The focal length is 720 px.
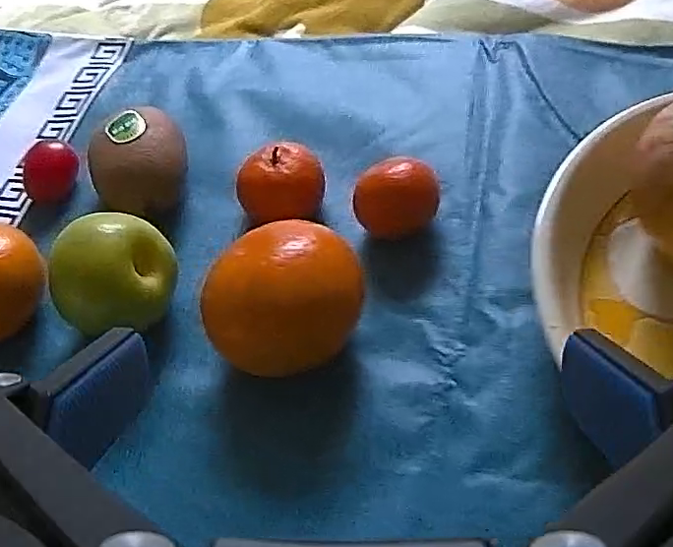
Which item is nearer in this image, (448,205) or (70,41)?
(448,205)

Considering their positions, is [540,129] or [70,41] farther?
[70,41]

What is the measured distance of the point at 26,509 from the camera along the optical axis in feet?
0.231

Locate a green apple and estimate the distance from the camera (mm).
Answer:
(112, 270), 278 mm

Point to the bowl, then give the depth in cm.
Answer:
(566, 238), 27.4 cm

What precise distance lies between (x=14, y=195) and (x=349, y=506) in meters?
0.253

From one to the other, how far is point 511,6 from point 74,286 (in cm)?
60.4

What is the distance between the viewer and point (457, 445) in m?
0.254

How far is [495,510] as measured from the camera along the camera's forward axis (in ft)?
0.776

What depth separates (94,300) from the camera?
28.0 centimetres

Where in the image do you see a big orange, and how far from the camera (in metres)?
(283,296), 0.258 metres

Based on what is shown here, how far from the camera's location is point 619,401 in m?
0.112

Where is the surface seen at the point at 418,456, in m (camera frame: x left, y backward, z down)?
(-0.029, -0.255, 0.066)

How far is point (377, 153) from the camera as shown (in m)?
0.352

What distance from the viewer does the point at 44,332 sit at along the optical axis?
1.033 ft

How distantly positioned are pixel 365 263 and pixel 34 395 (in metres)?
0.222

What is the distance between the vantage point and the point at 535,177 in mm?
326

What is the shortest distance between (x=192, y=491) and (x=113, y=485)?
3.2 cm

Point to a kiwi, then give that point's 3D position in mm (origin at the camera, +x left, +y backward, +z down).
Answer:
(137, 160), at (93, -330, -51)

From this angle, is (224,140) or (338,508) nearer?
(338,508)

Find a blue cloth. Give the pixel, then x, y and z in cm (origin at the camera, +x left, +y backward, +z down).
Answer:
(438, 405), at (-3.7, -26.6, 4.9)

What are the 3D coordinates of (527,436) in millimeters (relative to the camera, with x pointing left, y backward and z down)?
(-67, -249, 59)
